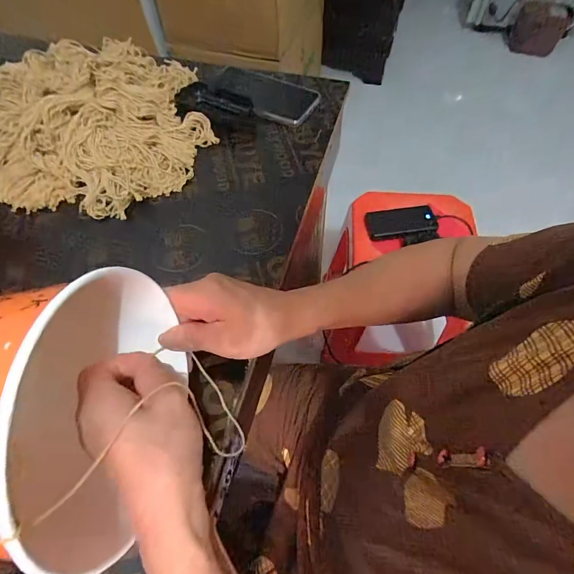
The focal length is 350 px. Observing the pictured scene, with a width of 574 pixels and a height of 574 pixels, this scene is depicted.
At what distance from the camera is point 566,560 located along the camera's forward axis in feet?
0.472

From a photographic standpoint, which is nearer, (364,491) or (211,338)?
(211,338)

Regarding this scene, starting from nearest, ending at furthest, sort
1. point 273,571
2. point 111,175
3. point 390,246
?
point 111,175
point 273,571
point 390,246

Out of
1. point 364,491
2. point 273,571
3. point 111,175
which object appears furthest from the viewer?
point 273,571

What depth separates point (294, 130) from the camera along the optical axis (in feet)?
1.545

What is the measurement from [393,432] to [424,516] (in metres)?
0.079

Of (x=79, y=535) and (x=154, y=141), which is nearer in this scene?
(x=79, y=535)

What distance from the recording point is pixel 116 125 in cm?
41.9

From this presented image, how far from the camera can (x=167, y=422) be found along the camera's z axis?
21.9 cm

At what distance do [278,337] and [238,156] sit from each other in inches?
11.06

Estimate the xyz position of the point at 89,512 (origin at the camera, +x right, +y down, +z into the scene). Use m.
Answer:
(-0.120, 0.137, 0.219)

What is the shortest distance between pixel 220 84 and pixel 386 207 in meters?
0.507

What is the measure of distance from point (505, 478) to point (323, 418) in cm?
32.5

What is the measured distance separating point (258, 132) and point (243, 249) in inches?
7.67

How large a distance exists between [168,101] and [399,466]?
505mm

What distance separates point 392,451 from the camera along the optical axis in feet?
0.942

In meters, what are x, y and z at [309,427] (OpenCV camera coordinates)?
(0.032, 0.194, 0.496)

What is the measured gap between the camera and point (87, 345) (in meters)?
0.286

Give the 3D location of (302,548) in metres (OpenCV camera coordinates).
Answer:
(0.020, 0.328, 0.454)

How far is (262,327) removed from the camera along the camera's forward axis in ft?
0.885

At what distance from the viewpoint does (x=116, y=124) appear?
42.0cm

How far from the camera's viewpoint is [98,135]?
16.08 inches
